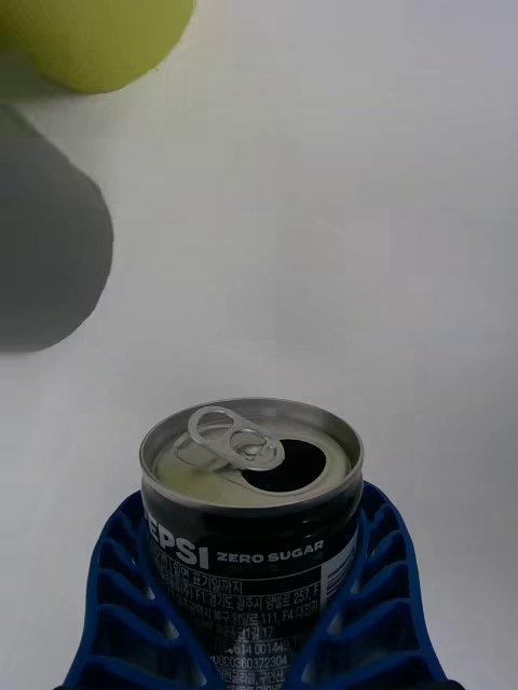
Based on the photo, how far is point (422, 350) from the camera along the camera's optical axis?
0.252 m

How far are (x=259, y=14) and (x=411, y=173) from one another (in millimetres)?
162

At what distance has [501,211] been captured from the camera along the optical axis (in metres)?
0.247

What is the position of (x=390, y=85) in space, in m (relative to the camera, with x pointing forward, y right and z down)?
(0.273, 0.086, -0.170)

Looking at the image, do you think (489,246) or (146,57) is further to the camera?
(146,57)

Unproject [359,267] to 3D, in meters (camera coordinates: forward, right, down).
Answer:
(0.268, 0.065, -0.050)

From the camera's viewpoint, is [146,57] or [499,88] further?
[146,57]

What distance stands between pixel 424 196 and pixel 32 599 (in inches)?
15.34

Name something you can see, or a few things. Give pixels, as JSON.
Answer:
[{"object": "can", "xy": [251, 507]}]

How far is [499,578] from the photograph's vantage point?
0.744ft

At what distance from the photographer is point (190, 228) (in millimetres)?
299

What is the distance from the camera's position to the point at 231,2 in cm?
30.4

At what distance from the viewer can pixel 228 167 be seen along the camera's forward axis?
29.5 centimetres

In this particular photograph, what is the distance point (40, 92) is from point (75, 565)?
37.2 centimetres

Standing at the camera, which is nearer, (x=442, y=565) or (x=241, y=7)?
(x=442, y=565)

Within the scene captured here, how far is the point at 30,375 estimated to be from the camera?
1.062 ft

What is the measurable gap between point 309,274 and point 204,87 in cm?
16.0

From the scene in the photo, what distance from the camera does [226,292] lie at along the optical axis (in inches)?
11.35
